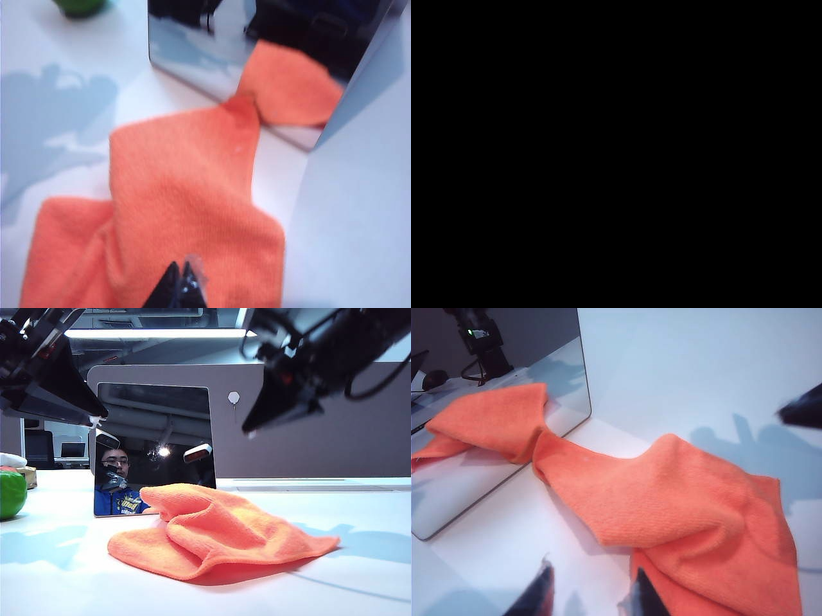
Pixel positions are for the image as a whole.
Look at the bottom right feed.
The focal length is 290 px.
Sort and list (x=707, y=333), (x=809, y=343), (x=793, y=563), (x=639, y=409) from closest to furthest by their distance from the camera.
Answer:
(x=793, y=563)
(x=639, y=409)
(x=707, y=333)
(x=809, y=343)

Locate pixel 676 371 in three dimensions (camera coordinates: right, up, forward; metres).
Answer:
(0.075, 0.126, 0.405)

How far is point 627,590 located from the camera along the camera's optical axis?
0.230 meters

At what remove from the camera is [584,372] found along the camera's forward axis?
0.363 meters

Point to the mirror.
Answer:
[449, 494]

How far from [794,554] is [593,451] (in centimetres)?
21.1

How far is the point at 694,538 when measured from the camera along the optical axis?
8.95 inches

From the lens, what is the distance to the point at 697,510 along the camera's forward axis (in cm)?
23.0

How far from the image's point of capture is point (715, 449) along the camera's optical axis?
33.8 cm

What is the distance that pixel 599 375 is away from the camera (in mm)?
368

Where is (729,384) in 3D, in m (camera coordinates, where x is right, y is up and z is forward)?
(0.152, 0.112, 0.415)

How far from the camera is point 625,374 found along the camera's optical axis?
0.380 metres

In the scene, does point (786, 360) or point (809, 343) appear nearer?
point (786, 360)

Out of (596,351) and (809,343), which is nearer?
(596,351)

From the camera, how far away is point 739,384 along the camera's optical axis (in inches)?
16.49

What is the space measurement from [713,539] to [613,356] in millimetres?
277

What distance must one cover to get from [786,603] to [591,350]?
0.352 metres

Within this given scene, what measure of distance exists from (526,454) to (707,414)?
22.6cm
